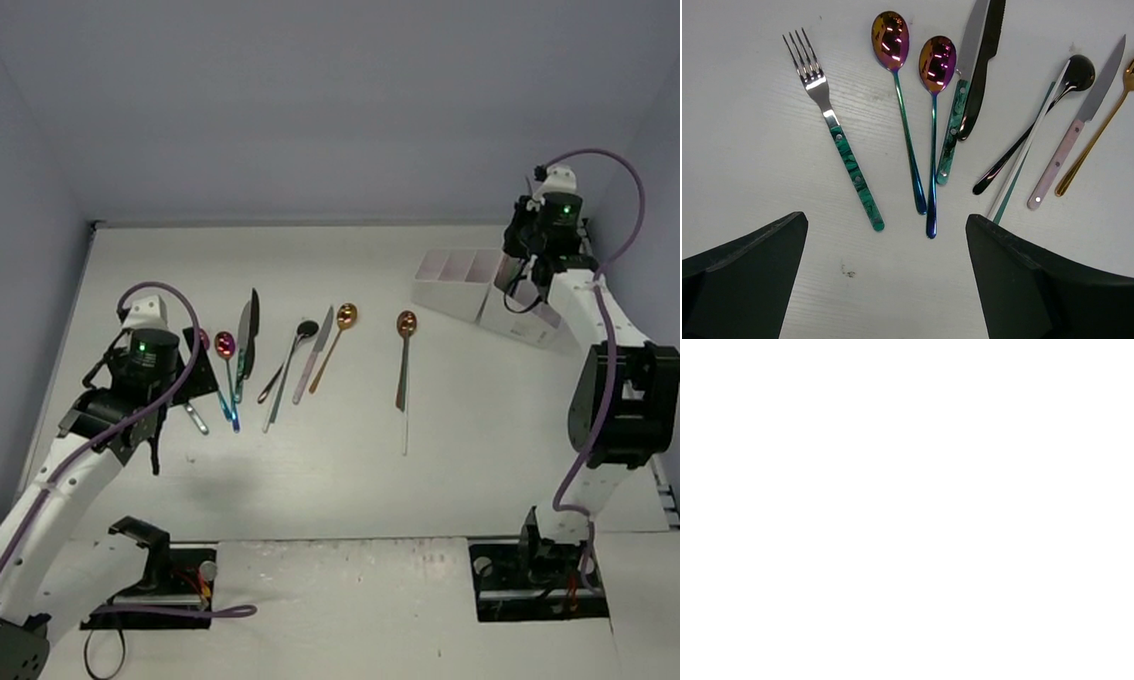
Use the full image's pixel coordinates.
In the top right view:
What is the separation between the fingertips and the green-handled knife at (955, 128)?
About 190 millimeters.
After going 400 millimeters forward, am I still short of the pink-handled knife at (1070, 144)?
No.
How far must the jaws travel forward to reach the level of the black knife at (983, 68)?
About 219 millimeters.
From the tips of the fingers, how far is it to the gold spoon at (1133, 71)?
About 364 millimeters.
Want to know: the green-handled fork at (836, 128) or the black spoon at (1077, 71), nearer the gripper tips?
The green-handled fork.
